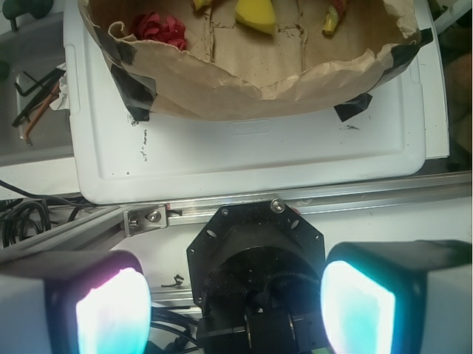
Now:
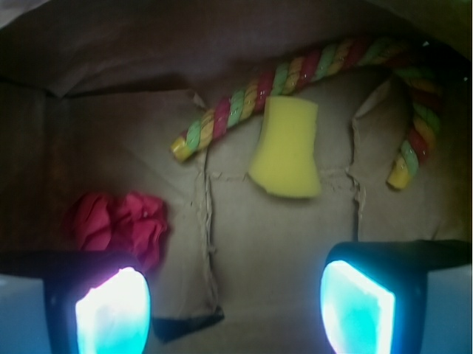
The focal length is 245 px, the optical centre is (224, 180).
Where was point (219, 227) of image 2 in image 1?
[217, 53]
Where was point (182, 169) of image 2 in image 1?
[197, 19]
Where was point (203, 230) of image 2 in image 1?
[208, 54]
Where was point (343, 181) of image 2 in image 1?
[294, 31]
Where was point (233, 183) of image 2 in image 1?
[227, 29]
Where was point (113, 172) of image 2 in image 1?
[155, 20]
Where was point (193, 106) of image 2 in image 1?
out of view
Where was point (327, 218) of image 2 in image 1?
[285, 52]
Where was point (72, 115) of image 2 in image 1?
out of view
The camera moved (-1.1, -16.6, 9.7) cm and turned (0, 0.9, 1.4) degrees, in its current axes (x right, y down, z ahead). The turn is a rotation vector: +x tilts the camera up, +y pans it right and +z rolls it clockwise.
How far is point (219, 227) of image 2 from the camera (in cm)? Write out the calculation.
Match in image 1: (217, 53)
Lens distortion: small
With the camera's turn undone = (217, 53) rotated by (0, -0.9, -1.4) degrees = (210, 53)
Shift in y = 53 - 227 = -174 px
Pixels from centre = 53 - 180 = -127 px
Depth = (focal length · move down - pixels from centre · move ahead) / shift = (245 · (-16.6) - (-127) · 9.7) / (-174) = (-4067 - (-1231.9)) / (-174) = -2835.1 / (-174) = 16.3 cm
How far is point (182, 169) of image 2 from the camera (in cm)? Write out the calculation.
Match in image 1: (197, 19)
Lens distortion: too large to triangulate
Depth ≈ 15.8 cm
